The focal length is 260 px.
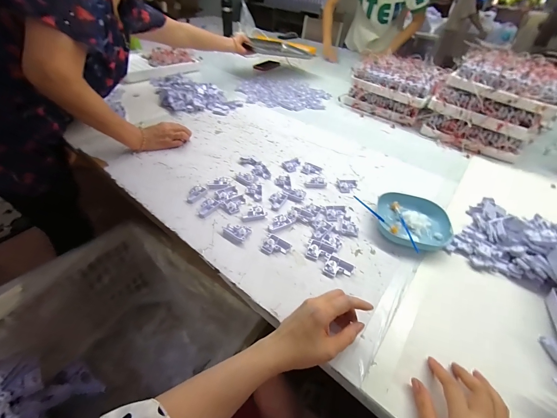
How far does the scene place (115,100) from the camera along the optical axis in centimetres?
88.6

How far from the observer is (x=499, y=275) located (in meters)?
0.465

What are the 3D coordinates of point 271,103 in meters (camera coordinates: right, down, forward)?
(-0.028, -0.399, 0.970)

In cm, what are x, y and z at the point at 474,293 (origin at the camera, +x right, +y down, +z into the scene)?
(33.4, 14.4, 43.9)

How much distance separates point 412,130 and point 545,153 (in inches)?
15.87

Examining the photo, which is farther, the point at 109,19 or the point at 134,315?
the point at 134,315

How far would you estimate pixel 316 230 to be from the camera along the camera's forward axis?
1.672 feet

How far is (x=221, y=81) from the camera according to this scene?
1.329 meters

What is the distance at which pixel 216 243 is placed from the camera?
47.6 cm

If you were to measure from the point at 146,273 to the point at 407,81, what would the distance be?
46.91 inches

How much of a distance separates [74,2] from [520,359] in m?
0.956

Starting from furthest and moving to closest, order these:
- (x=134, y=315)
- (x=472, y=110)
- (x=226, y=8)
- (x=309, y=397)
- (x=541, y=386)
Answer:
(x=226, y=8), (x=134, y=315), (x=309, y=397), (x=472, y=110), (x=541, y=386)

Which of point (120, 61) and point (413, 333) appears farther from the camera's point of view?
point (120, 61)

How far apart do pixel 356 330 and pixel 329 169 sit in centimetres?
43.5

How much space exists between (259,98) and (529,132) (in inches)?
33.26

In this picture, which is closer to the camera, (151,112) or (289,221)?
(289,221)

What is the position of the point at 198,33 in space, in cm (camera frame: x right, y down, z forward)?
(-29.0, -63.9, 93.5)

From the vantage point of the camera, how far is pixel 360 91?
948 millimetres

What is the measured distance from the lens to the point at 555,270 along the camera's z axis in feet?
1.376

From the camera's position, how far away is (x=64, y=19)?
48.7cm

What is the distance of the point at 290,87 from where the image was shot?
1.099 m

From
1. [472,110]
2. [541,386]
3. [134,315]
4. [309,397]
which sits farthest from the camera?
[134,315]

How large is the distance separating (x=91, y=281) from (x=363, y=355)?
91.1 centimetres
